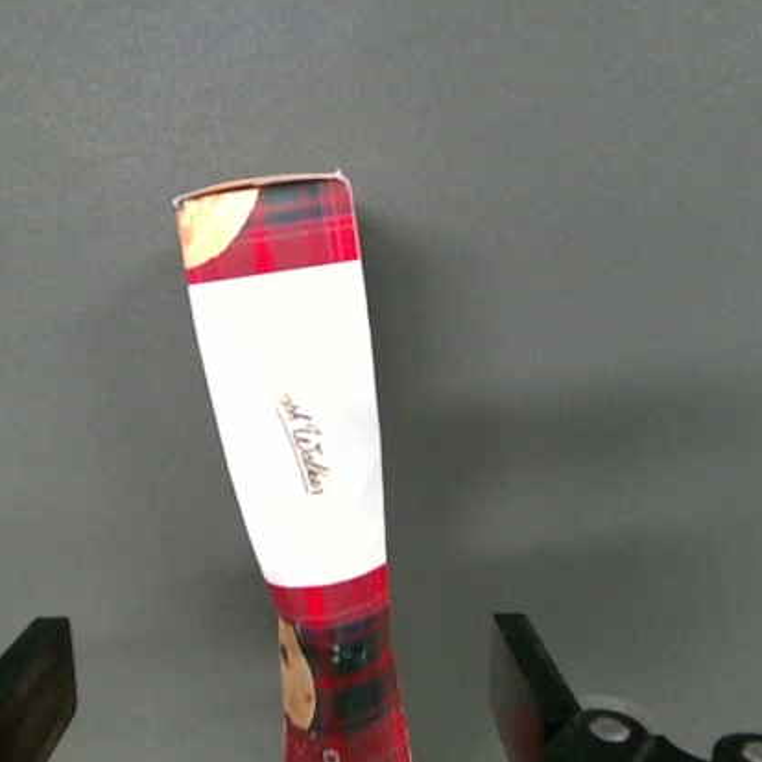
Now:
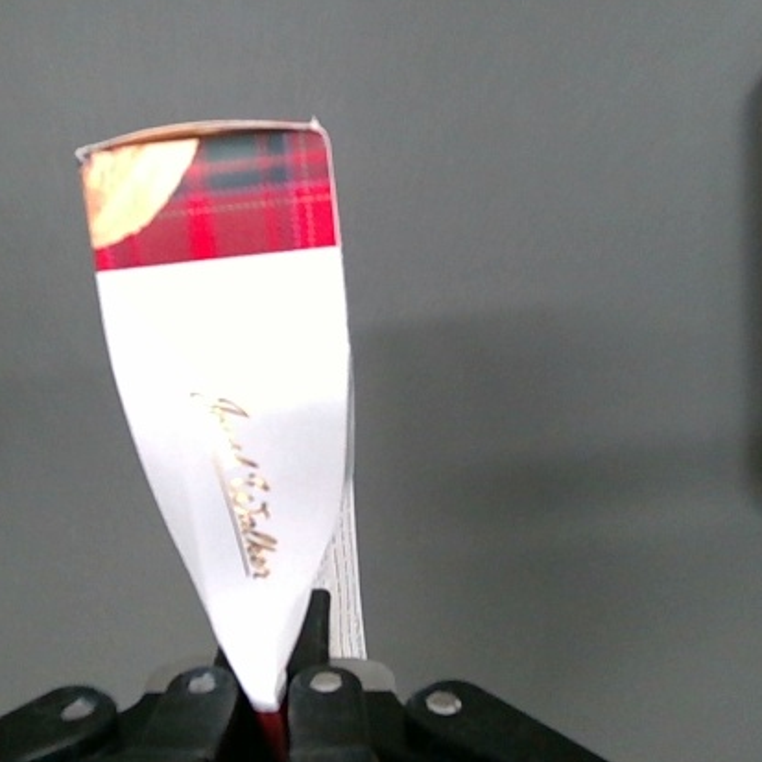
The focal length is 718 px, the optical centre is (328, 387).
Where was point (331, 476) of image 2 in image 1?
moved
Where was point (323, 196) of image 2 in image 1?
moved
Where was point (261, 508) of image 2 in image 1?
moved
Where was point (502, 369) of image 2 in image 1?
[614, 70]
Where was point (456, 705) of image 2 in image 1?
on the gripper
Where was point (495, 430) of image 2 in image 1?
[603, 182]
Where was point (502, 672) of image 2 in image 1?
[619, 588]
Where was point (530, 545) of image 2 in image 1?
[663, 378]
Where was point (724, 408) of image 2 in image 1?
out of view
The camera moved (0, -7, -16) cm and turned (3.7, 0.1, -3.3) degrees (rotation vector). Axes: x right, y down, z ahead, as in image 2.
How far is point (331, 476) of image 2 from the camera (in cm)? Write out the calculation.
Match in image 1: it moved, so can't triangulate
Estimated depth ≈ 11.7 cm
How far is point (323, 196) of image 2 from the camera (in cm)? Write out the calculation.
Match in image 1: it moved, so can't triangulate
Estimated depth ≈ 11.3 cm
